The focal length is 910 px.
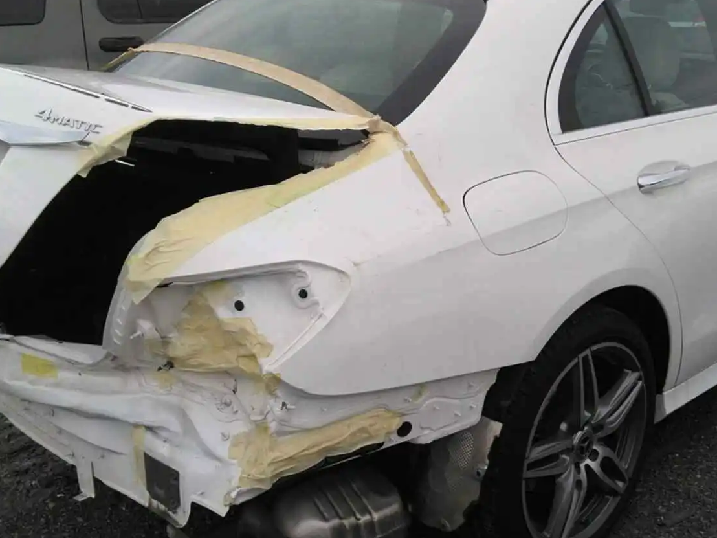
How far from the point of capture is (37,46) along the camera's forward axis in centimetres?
603

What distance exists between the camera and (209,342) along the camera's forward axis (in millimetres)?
1940

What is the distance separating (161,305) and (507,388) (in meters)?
0.91

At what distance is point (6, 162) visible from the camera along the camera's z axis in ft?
6.97

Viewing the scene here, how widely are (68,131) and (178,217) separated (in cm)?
30

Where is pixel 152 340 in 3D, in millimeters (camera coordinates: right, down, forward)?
(-443, 156, 2001)

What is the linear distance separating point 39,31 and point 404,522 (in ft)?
15.9

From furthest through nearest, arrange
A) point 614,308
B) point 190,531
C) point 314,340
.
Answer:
point 614,308 → point 190,531 → point 314,340

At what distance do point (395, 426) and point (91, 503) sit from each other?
5.12 feet

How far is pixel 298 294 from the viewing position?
188 cm

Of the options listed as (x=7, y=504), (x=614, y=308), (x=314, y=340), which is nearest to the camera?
(x=314, y=340)

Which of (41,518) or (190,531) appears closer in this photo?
(190,531)

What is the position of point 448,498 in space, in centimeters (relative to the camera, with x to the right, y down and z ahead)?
(24, 61, 240)

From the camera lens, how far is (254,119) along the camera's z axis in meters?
2.03

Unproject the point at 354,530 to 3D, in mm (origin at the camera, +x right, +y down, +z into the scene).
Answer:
(-9, 624, 2166)

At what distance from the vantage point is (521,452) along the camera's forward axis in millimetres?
2404

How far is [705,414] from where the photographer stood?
12.1 feet

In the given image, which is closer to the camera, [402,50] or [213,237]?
[213,237]

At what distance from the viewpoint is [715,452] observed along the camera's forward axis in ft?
11.1

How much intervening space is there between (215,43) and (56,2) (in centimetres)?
355

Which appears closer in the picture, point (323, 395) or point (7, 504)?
point (323, 395)

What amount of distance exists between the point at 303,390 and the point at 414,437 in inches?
15.3

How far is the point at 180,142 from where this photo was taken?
7.68 ft
